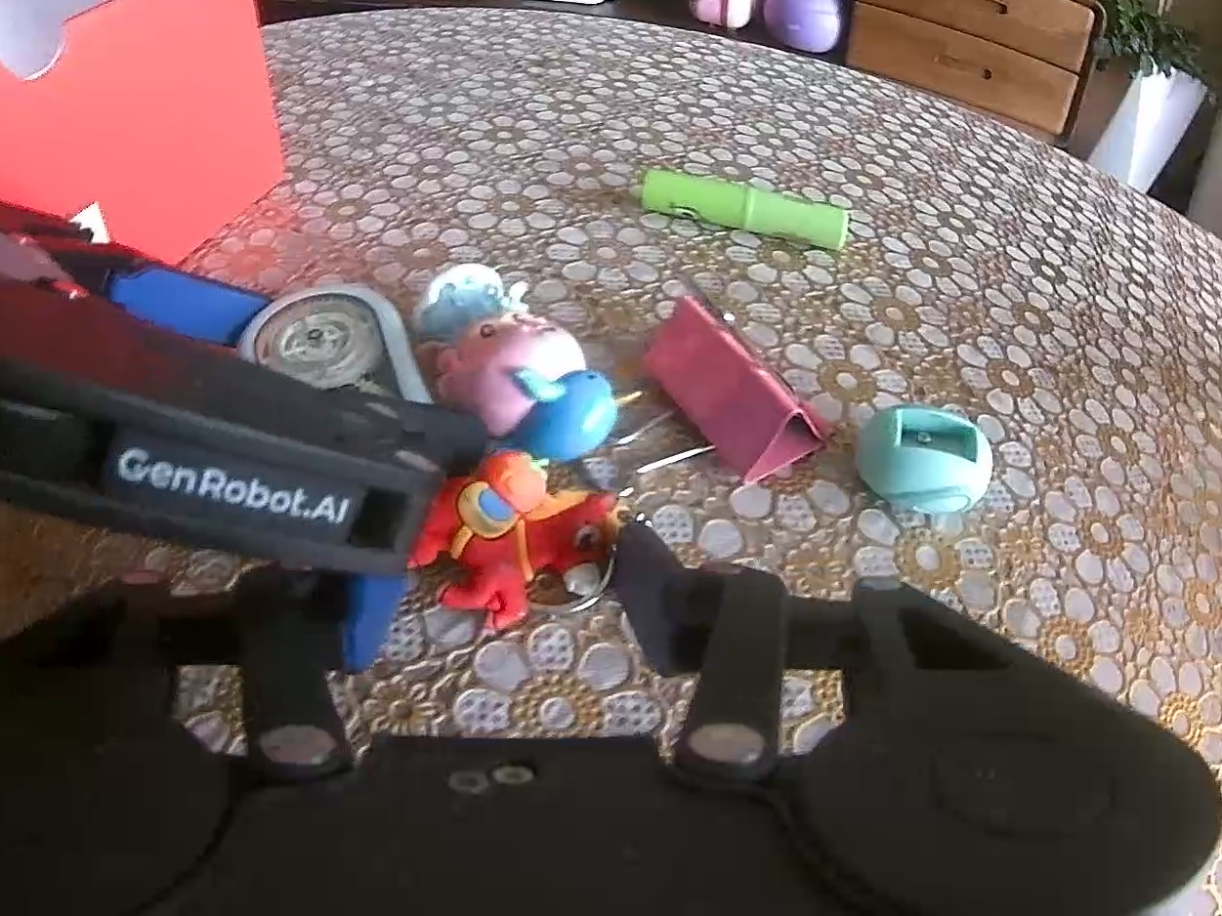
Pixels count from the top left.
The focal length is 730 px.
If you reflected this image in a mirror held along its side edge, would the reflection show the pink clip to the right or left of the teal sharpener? Right.
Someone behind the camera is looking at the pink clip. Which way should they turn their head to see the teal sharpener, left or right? Right.
